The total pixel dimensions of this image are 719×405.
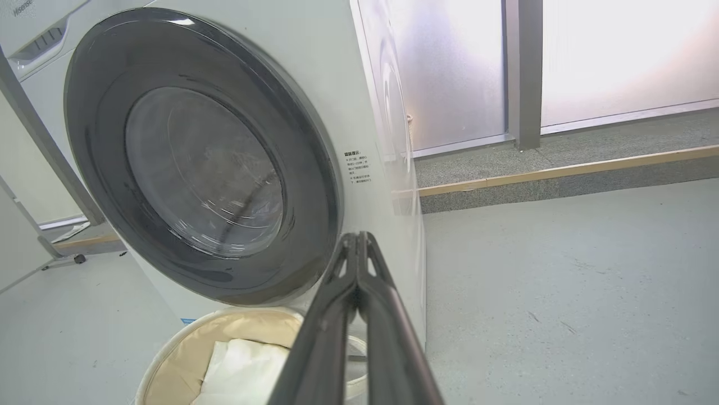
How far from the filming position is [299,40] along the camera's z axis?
33.5cm

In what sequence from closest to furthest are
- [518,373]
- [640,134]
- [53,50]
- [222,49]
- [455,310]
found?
[222,49], [53,50], [518,373], [455,310], [640,134]

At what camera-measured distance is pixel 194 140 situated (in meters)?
0.48

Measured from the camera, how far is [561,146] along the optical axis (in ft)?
3.66

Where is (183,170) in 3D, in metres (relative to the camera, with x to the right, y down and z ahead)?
(-0.327, -0.060, 0.520)

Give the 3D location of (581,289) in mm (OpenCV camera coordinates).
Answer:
(554, 216, 670)

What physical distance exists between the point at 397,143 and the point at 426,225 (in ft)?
2.03

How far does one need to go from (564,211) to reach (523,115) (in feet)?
1.40

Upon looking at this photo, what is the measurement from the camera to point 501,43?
3.566 ft

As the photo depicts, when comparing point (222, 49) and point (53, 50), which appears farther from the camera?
point (53, 50)

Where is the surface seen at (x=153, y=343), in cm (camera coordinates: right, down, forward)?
(-66.7, 46.1, 88.6)

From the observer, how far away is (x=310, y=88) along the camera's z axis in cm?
36.0

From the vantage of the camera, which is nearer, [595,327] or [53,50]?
[53,50]

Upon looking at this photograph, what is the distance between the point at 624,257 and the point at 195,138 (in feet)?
3.46

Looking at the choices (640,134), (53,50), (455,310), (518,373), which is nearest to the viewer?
(53,50)

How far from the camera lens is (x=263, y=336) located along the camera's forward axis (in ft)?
1.98

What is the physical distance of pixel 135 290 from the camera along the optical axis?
1.23 m

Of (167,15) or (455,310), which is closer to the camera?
(167,15)

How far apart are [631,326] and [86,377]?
147.8cm

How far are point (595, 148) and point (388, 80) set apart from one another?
3.314 ft

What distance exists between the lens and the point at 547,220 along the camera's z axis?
0.92 metres

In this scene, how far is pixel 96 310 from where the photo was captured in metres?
1.17

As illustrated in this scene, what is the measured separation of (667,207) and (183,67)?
1.29m
